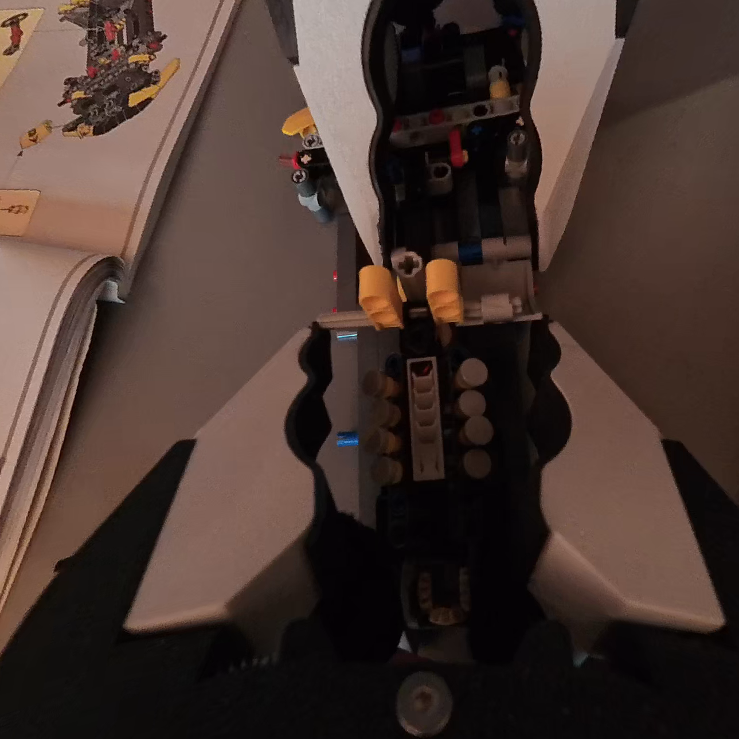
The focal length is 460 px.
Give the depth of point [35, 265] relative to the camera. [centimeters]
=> Roughly 20.7cm.
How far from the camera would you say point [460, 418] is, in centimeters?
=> Roughly 12.0cm.
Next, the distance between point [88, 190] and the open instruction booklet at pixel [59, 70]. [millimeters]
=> Roughly 93mm.
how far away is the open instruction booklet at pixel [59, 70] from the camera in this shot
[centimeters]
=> Roughly 27.7cm.
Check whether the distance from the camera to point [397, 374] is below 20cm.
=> Yes.
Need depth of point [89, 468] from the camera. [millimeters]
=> Roughly 190mm.
